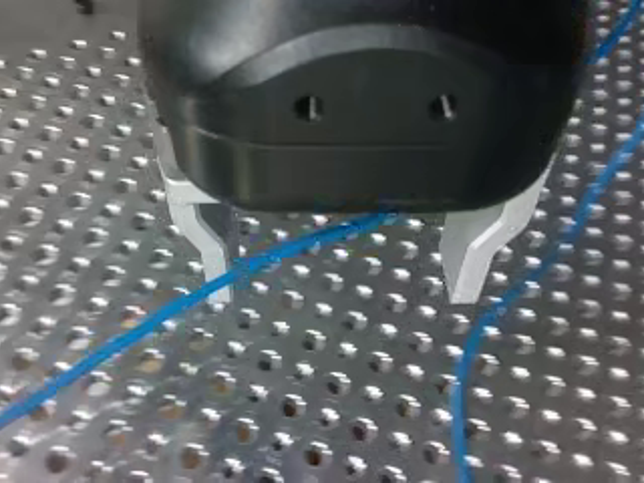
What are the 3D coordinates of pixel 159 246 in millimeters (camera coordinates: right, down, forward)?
(-68, 2, 254)

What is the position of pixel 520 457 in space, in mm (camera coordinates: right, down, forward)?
(76, 83, 236)

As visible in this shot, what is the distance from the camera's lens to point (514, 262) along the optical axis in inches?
11.16

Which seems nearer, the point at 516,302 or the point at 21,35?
the point at 516,302

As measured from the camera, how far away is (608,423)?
0.821 ft

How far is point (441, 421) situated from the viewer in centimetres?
23.7

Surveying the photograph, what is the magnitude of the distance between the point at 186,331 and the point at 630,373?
0.615 feet

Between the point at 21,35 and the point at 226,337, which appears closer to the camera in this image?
the point at 226,337

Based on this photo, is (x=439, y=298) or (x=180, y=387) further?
(x=439, y=298)

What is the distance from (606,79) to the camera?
363 millimetres

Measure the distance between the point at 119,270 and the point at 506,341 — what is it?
0.537 feet

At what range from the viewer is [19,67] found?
0.951ft

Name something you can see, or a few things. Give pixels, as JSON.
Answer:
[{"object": "blue cable", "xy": [164, 314]}]

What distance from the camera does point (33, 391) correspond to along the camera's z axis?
8.44 inches

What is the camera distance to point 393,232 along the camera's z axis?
280 millimetres

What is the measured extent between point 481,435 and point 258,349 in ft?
0.30

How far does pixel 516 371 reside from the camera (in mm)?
255

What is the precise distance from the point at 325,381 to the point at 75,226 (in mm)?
121
